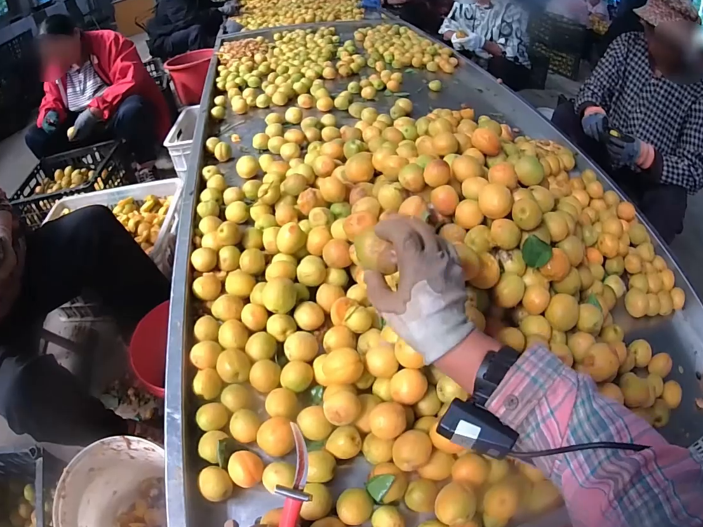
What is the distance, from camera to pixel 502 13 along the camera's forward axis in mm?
1492

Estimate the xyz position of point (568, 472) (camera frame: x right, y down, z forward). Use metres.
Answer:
(0.190, 0.167, 0.256)

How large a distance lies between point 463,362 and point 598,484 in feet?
0.551

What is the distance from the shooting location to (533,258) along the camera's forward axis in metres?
0.530

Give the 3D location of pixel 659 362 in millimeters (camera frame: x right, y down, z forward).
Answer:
(558, 151, 515)

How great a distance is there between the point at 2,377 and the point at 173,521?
377 mm

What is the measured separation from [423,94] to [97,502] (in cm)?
147.0

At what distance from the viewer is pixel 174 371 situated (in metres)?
0.477

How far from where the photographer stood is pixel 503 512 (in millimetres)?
357

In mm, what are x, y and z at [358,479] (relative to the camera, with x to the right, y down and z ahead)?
(15, 273, 442)

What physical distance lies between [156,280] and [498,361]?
87.2 centimetres

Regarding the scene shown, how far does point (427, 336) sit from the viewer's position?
0.345m

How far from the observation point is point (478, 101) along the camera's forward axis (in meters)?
1.298

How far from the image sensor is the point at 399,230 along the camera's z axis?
354 millimetres

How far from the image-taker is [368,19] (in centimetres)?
197.4

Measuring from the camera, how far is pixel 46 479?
1.639 ft

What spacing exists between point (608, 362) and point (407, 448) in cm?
30.1
